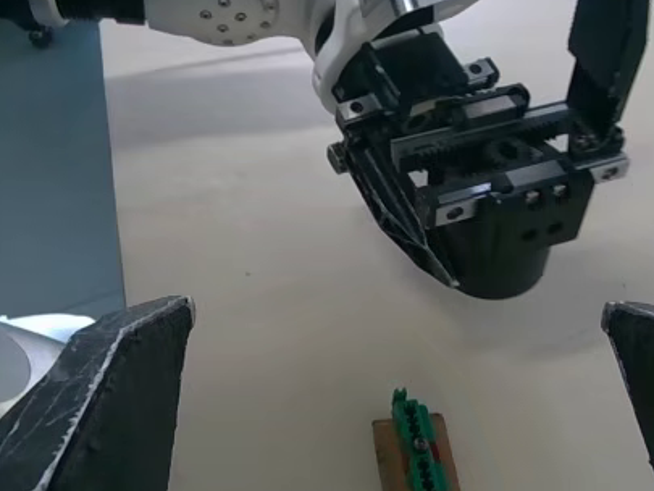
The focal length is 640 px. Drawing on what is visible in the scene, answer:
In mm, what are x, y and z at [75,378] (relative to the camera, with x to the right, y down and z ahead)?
(-27, 15, 70)

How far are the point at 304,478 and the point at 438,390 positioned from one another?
6.2cm

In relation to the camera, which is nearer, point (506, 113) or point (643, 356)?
point (643, 356)

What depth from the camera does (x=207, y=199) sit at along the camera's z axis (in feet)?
1.07

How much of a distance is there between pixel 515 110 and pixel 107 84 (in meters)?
0.27

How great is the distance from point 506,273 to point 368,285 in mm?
71

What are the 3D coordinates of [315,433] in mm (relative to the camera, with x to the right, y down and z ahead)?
(-3, 71, 239)

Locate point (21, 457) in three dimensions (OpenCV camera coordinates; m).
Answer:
(-0.029, 0.020, 0.061)

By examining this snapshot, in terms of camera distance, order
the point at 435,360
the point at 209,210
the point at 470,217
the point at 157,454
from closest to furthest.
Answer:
1. the point at 157,454
2. the point at 470,217
3. the point at 435,360
4. the point at 209,210

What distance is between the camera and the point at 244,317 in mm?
275

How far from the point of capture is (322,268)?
0.956 ft

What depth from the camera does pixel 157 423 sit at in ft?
0.28

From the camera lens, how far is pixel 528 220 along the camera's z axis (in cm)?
20.9

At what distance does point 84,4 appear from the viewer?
29.7cm

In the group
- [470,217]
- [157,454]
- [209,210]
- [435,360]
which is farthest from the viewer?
[209,210]

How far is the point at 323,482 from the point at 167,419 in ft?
0.49

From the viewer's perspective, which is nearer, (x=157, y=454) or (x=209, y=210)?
(x=157, y=454)

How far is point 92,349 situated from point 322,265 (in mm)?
219

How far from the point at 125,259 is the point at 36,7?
121 millimetres

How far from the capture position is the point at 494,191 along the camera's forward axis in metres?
0.20

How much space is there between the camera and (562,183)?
20.5 cm

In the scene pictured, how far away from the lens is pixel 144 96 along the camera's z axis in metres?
0.39
